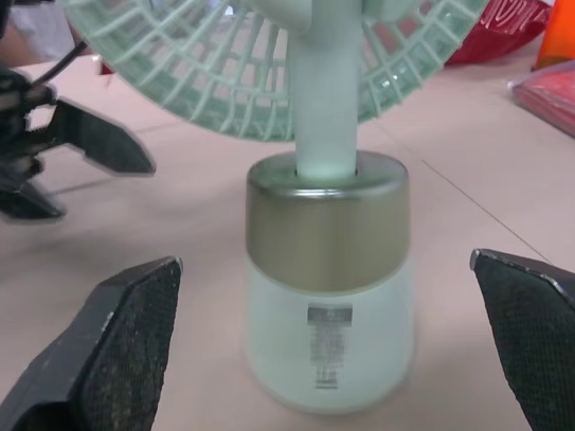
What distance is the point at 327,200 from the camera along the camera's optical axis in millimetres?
141

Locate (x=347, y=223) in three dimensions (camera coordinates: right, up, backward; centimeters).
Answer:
(2.1, -0.3, -14.5)

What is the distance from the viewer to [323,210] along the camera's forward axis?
0.467ft

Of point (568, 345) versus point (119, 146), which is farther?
point (119, 146)

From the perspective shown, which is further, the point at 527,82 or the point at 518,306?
the point at 527,82

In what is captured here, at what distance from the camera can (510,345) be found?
8.2 cm

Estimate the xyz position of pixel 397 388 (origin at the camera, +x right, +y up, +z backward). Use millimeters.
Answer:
(51, -80, -189)

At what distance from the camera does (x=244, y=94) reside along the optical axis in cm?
14.4

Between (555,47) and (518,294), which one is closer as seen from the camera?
(518,294)

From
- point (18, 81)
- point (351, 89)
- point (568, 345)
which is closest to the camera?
point (568, 345)

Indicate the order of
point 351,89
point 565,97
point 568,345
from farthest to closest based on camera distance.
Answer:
point 565,97 > point 351,89 > point 568,345

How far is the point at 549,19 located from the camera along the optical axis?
490mm

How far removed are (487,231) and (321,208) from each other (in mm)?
202

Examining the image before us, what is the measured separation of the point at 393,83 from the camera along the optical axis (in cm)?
15.0

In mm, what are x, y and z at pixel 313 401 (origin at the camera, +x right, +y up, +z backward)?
(11, -80, -176)

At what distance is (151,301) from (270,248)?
7.9 cm

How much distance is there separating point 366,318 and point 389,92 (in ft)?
0.282

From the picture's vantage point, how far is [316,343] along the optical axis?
16.5cm

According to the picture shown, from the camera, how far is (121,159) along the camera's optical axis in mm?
262

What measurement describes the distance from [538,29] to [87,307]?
62.6 centimetres

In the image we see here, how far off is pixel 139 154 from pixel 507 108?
40.6cm

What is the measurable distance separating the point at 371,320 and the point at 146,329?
0.108 metres

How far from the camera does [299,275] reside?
0.509 ft
